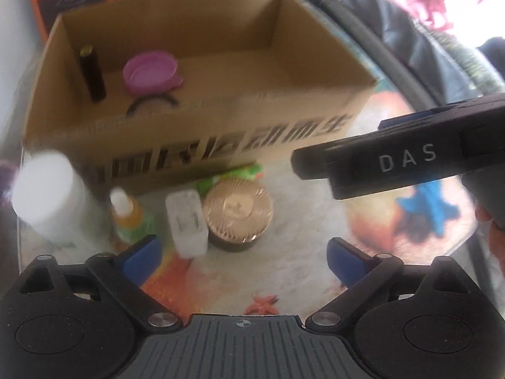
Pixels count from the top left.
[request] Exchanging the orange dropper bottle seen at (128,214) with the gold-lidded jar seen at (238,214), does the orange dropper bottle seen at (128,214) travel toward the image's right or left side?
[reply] right
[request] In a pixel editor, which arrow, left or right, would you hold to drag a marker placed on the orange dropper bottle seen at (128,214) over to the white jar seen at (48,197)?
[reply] left
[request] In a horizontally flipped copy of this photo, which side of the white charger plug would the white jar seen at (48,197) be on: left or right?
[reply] right
